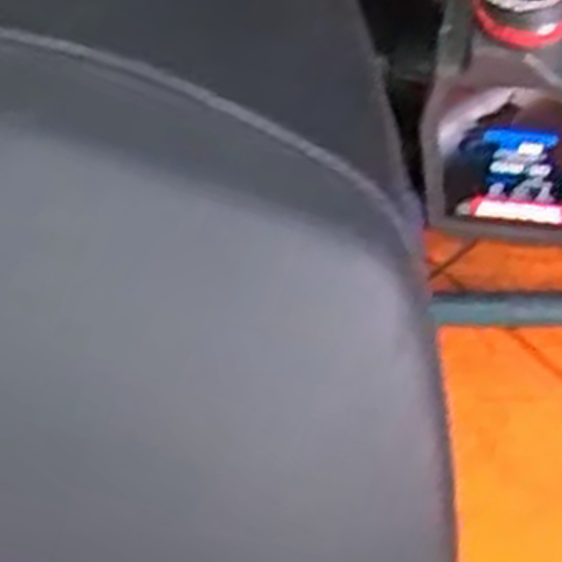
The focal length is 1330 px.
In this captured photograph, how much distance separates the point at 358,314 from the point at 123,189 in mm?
86

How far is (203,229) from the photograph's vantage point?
17.38 inches

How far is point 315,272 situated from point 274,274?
1.4 cm

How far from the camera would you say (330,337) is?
435 millimetres

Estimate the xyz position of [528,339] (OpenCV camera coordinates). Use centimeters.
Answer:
(14.3, 3.3, 75.9)

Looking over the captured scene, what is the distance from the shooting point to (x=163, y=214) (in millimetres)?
441

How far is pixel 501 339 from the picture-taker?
0.763 meters

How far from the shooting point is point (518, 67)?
2.170 ft

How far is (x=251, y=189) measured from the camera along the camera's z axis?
44.7 centimetres

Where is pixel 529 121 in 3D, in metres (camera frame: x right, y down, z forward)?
(0.130, -0.083, 0.694)

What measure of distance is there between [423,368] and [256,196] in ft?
0.261

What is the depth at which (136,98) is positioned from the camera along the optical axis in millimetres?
457

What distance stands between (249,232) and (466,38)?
0.264 m

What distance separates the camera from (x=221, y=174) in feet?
1.472

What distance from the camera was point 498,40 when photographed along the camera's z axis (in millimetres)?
655

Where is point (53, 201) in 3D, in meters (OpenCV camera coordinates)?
(-0.072, -0.025, 0.439)

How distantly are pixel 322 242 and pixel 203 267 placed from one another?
0.131 feet
